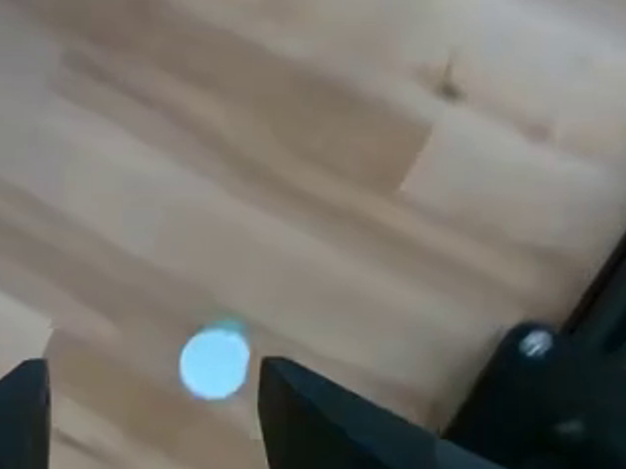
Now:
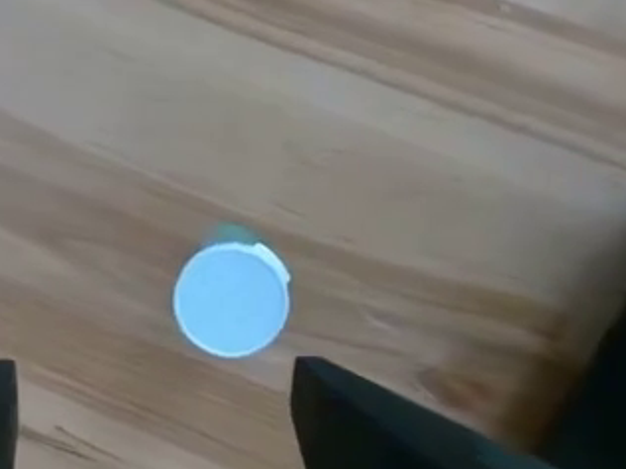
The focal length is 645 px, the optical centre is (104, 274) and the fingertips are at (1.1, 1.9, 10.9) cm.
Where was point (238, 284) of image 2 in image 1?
[221, 356]
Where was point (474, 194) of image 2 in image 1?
[384, 314]
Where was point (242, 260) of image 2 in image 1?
[224, 342]
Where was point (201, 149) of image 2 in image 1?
[209, 265]
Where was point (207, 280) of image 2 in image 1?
[202, 350]
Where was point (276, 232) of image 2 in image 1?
[253, 323]
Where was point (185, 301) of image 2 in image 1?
[186, 362]
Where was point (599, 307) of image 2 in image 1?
[460, 397]
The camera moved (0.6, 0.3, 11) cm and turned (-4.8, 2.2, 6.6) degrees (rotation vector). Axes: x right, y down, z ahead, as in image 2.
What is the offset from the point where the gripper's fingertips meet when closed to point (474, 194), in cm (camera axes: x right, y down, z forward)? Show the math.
Same point in image 1: (384, 314)
Lens distortion: small
Without the rotation = (384, 314) rotated by (4.8, -2.2, -6.6) degrees = (355, 229)
Shift in x = 355 - 474 = -119 px
Pixels from centre = 355 - 104 = 251 px
Depth = (focal length × move right - pixels from centre × move ahead) / shift = (645 × 0.6 - 251 × 11) / (-119) = (387 - 2761) / (-119) = -2374 / (-119) = 19.9 cm
Right of the camera = (x - centre x) × depth / focal length = (474 - 104) × 19.9 / 645 = 11.4 cm
Down from the camera = (y - centre y) × depth / focal length = (194 - 274) × 19.9 / 645 = -2.5 cm
Offset = (right, down, depth) - fingertips = (11.4, -2.5, 19.9) - (1.1, 1.9, 10.9) = (10.3, -4.4, 9.0) cm
Between the fingers? no
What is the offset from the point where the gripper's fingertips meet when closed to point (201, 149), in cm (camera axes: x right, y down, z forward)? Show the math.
Same point in image 1: (209, 265)
Lens distortion: small
Without the rotation = (209, 265) rotated by (4.8, -2.2, -6.6) degrees = (179, 200)
Shift in y = 200 - 149 = 51 px
Pixels from centre = 200 - 274 = -74 px
Depth = (focal length × move down - pixels from centre × move ahead) / shift = (645 × 0.3 - (-74) × 11) / 51 = (193.5 - (-814)) / 51 = 1007.5 / 51 = 19.8 cm
Right of the camera = (x - centre x) × depth / focal length = (201 - 104) × 19.8 / 645 = 3.0 cm
Down from the camera = (y - centre y) × depth / focal length = (149 - 274) × 19.8 / 645 = -3.8 cm
Offset = (right, down, depth) - fingertips = (3.0, -3.8, 19.8) - (1.1, 1.9, 10.9) = (1.9, -5.7, 8.9) cm
Between the fingers? no
